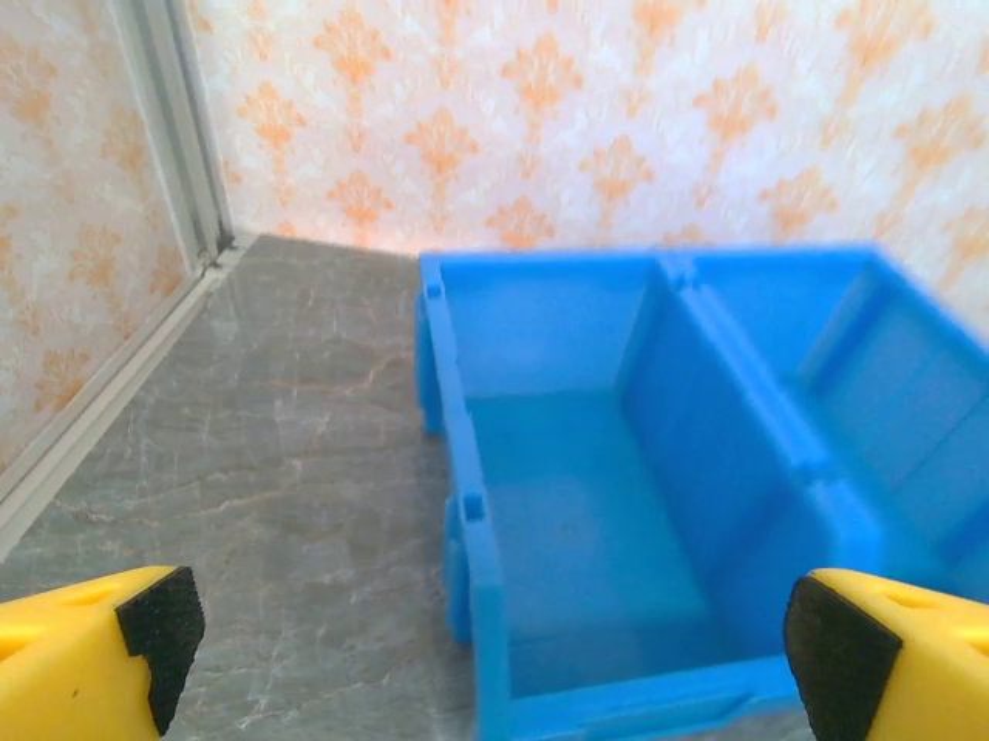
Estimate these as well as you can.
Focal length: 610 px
Please estimate the fingertips' distance from the blue bin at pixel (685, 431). (Unit: centimetres) A rough figure will do. Number only. -> 28
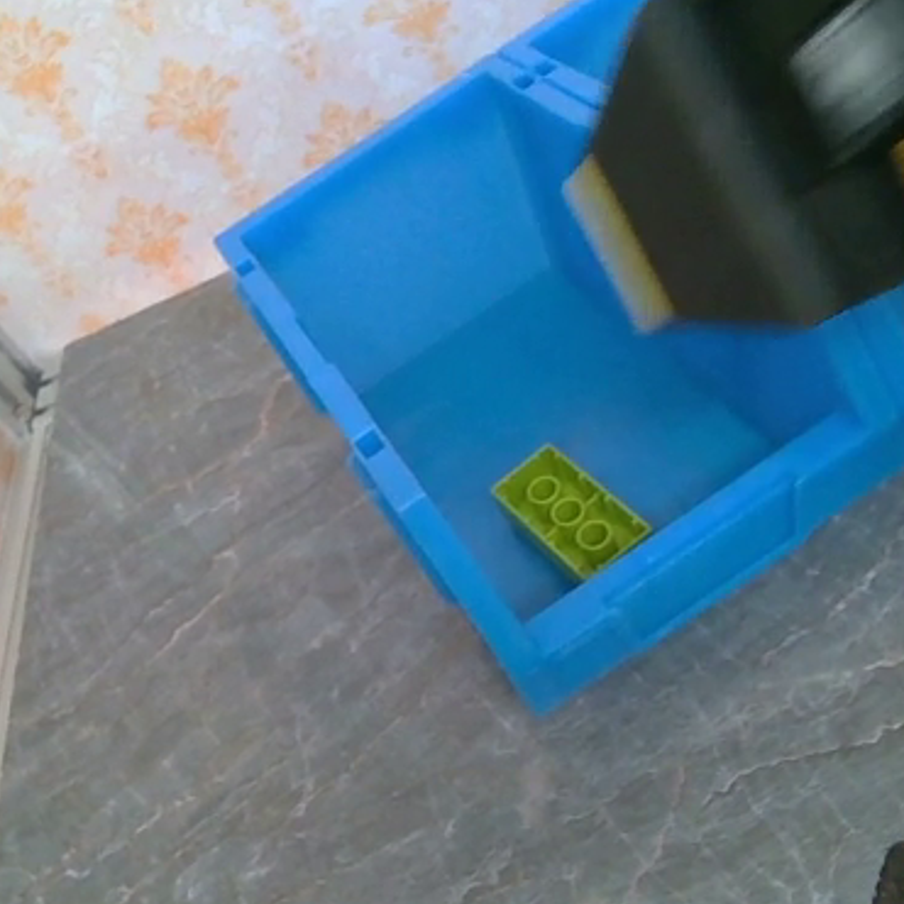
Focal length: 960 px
Please estimate the fingertips' distance from the blue bin at pixel (426, 284). (Unit: centimetres) A rough figure will do. Number only. -> 41
